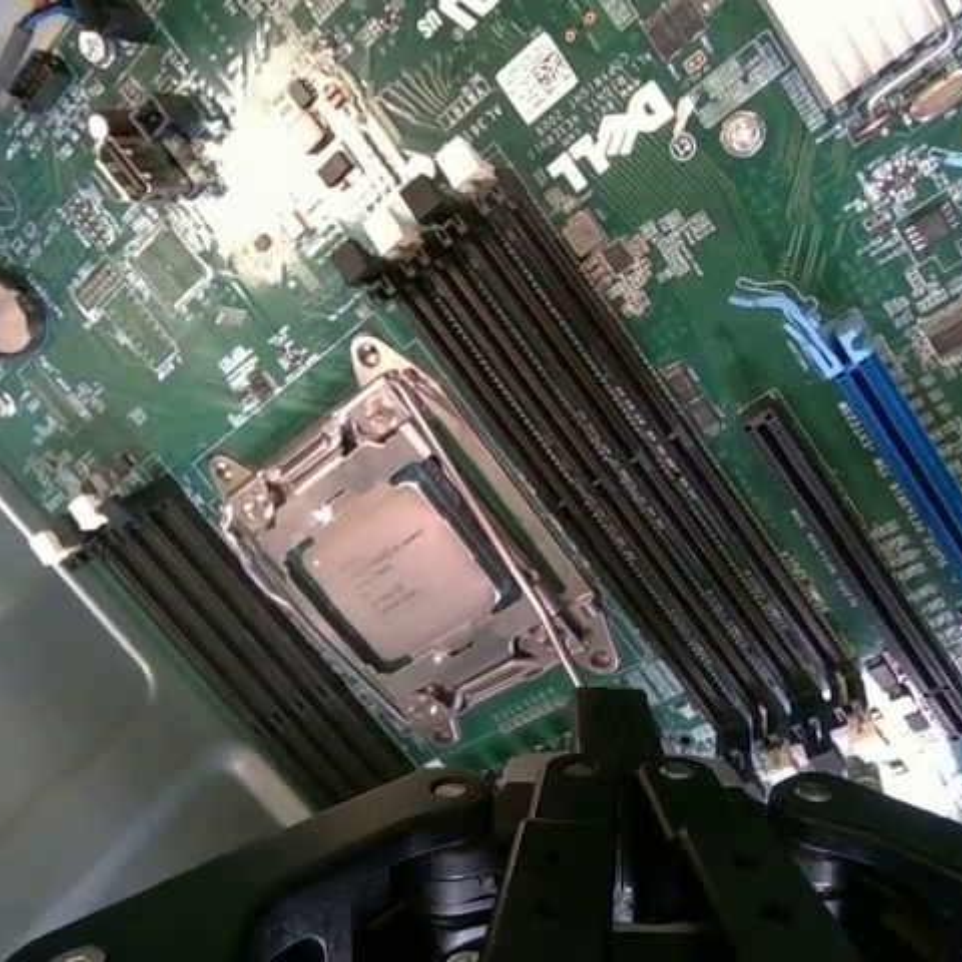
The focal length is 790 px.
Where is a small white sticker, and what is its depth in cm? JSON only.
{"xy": [534, 77], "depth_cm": 15.3}
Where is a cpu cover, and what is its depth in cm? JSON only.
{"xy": [291, 502], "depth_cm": 19.7}
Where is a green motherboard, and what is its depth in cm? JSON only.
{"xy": [942, 263], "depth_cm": 14.9}
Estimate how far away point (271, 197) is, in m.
0.17
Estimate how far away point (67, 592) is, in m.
0.23
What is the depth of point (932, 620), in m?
0.18
